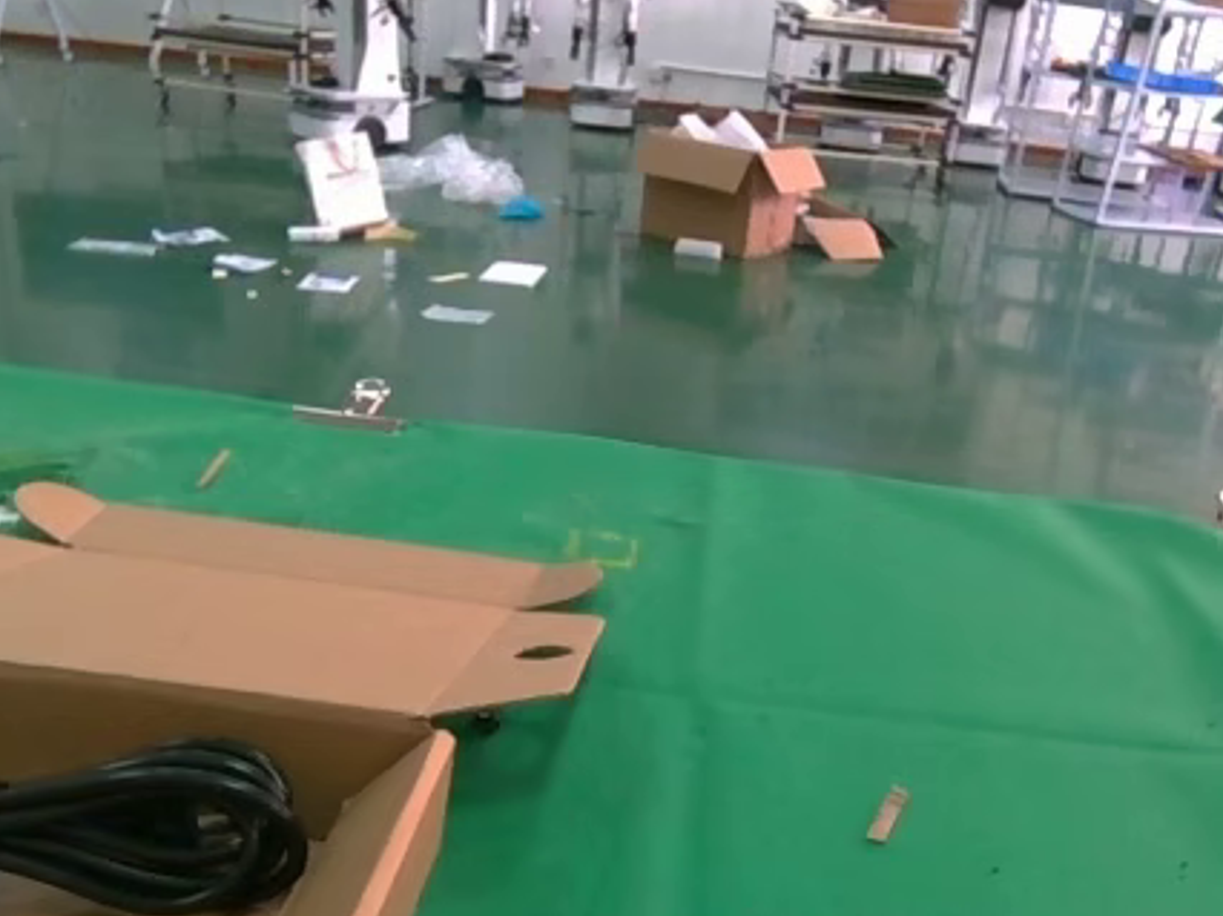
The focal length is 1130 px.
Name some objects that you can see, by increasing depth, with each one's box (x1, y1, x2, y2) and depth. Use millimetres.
1. open cardboard box: [637, 129, 824, 258]; 3984 mm
2. clear plastic bag: [379, 135, 525, 207]; 4660 mm

